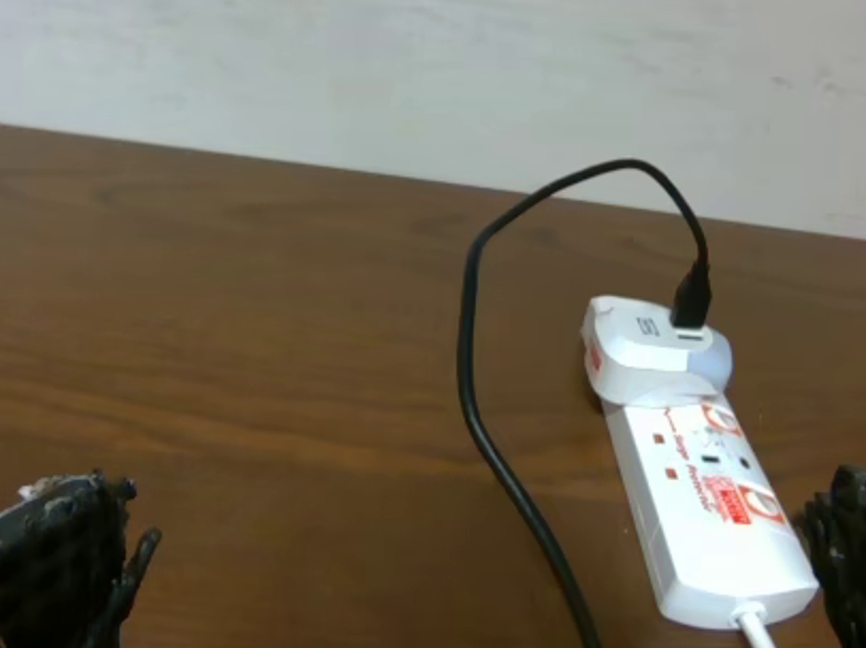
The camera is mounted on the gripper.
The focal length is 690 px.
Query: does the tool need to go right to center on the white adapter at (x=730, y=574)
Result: Yes.
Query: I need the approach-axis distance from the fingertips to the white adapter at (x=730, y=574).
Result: 12.2 cm.
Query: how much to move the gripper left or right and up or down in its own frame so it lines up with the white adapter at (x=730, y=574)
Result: Right 10.4 cm / down 13.8 cm.
